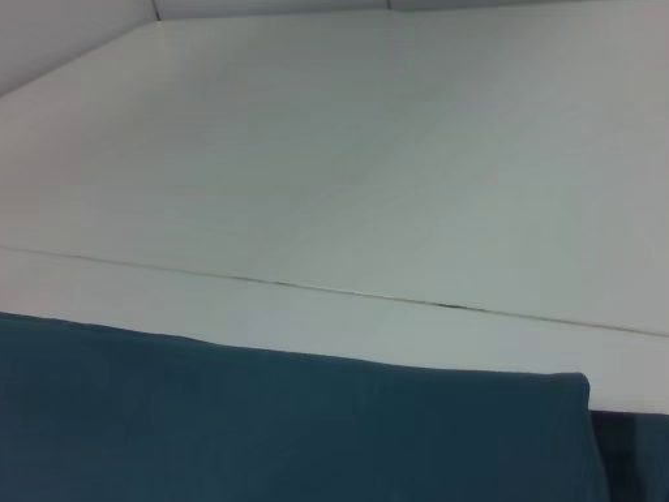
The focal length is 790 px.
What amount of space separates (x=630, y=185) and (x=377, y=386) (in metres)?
0.250

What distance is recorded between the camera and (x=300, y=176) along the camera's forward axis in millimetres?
640

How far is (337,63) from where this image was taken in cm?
88.4

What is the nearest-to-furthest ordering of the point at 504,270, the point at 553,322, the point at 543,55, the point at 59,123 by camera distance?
1. the point at 553,322
2. the point at 504,270
3. the point at 543,55
4. the point at 59,123

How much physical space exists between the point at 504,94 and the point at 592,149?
14.9cm

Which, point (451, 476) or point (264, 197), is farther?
point (264, 197)

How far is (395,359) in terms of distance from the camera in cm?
41.6

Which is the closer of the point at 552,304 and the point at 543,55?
the point at 552,304

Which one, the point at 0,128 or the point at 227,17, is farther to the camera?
the point at 227,17

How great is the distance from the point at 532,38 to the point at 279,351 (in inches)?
21.49

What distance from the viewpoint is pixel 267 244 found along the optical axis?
1.810 ft

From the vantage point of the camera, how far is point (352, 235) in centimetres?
54.1

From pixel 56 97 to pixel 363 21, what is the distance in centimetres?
39.0

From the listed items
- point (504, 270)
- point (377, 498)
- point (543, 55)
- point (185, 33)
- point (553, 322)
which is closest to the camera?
point (377, 498)

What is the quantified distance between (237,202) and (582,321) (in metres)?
0.298

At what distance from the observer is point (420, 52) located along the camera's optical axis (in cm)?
86.3

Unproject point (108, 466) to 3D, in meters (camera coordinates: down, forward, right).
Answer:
(0.103, 0.383, -0.108)

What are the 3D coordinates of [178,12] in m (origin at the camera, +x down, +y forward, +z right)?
(-0.356, 1.185, -0.233)

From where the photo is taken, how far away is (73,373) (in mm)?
454

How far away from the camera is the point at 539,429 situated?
339 millimetres

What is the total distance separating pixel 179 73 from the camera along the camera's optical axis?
96.2cm

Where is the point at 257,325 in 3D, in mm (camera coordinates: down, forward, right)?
(44, 468, -46)

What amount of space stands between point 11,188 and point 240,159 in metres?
0.220
